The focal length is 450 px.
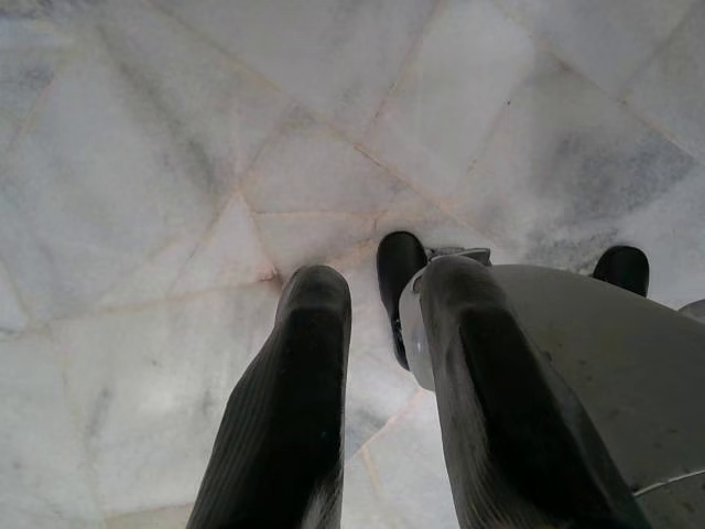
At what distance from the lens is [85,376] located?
2.157ft

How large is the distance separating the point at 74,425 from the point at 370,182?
1.870 feet

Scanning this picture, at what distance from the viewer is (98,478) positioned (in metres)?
0.67

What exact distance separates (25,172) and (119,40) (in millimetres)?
230

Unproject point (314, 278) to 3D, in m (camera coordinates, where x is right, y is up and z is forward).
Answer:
(-0.008, -0.003, 0.089)

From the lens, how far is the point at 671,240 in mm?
602

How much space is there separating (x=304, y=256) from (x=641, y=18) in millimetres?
554

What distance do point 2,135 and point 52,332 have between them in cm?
28.8

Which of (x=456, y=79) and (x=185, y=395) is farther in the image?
(x=185, y=395)

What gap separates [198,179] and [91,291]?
22.9 cm

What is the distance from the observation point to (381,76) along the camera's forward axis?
1.964 ft

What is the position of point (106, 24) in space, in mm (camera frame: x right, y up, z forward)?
(-340, 325, 605)

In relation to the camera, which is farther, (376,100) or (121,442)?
(121,442)

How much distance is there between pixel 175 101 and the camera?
611 mm

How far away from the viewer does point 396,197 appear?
0.61 metres

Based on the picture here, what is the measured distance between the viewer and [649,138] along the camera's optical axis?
1.940 ft

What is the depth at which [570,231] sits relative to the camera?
0.61m

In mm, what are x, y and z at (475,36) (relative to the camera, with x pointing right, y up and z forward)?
(162, 306, 600)

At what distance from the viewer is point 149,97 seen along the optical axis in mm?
612

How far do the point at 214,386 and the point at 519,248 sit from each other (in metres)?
0.48

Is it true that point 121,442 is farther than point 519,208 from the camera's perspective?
Yes
